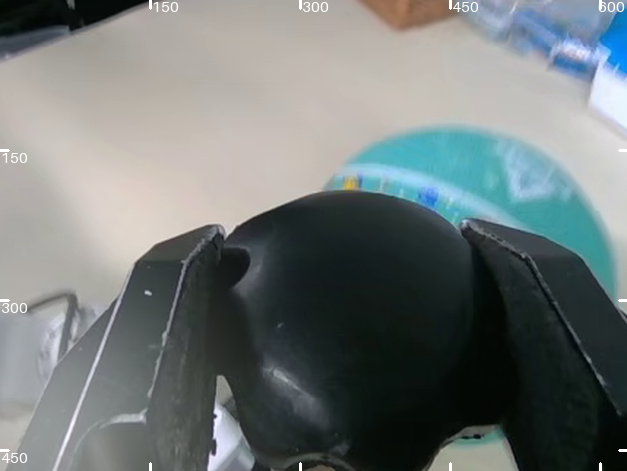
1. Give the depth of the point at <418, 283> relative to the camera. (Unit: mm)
About 81 mm.
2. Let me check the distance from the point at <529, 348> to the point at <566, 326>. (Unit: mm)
About 10 mm.
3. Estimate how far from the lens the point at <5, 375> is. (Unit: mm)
About 290 mm.
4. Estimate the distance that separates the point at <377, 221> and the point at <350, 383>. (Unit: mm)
About 28 mm.
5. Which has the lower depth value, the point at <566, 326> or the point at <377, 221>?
The point at <566, 326>.
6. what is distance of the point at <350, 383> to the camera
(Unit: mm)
About 72 mm.
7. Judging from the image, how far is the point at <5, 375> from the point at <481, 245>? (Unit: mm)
About 281 mm.
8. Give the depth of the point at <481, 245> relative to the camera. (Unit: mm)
About 91 mm.
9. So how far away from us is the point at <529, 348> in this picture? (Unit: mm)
About 74 mm.
